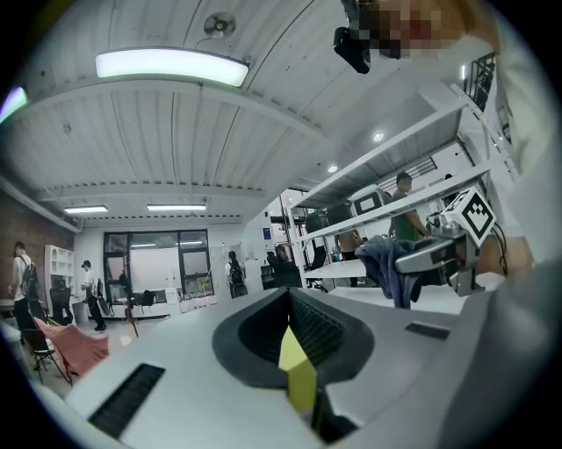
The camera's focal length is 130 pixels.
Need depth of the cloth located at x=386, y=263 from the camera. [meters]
0.18
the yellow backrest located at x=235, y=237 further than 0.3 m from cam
not visible
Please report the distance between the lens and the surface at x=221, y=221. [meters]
4.36
